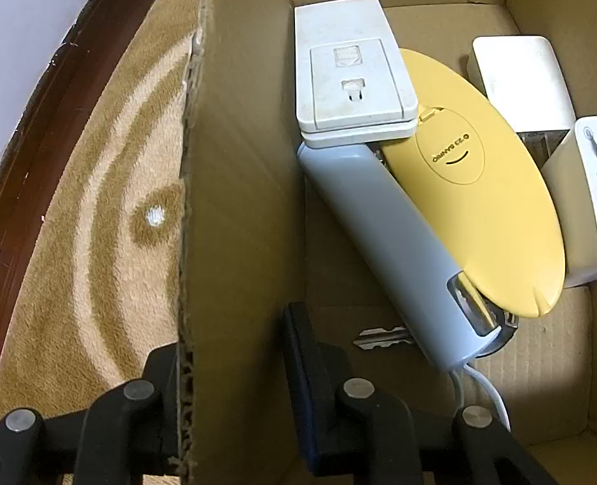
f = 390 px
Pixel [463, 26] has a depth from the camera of 0.185 metres.
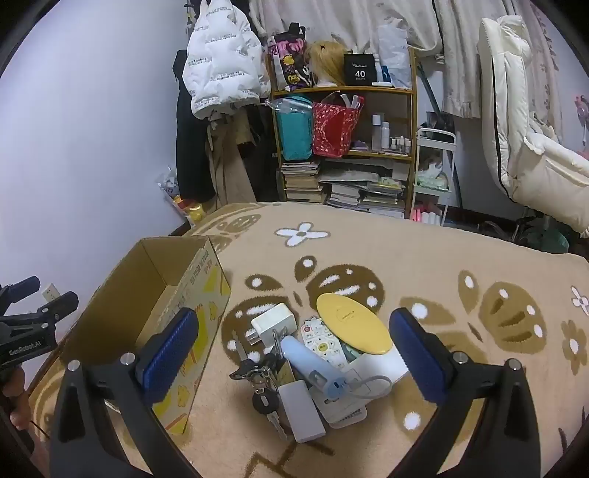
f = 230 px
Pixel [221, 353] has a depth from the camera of 0.270 metres.
